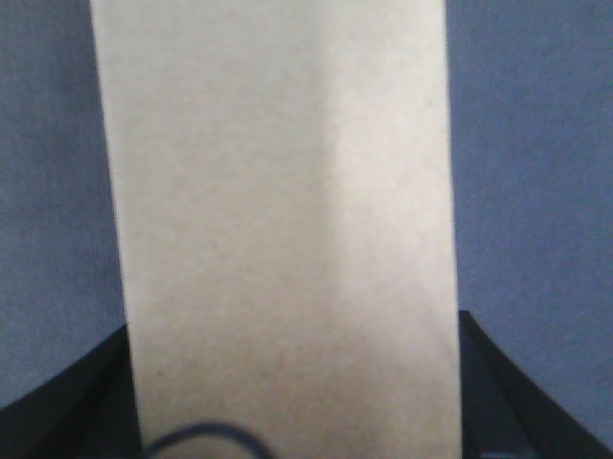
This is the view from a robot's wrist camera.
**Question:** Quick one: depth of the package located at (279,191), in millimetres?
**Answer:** About 75 mm from the camera.

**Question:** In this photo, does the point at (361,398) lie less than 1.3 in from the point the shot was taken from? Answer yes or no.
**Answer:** no

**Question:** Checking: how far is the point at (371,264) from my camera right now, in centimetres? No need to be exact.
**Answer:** Its depth is about 8 cm.

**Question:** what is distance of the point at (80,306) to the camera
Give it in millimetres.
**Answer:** Estimated at 239 mm.

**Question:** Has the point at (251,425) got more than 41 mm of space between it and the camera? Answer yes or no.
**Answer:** yes

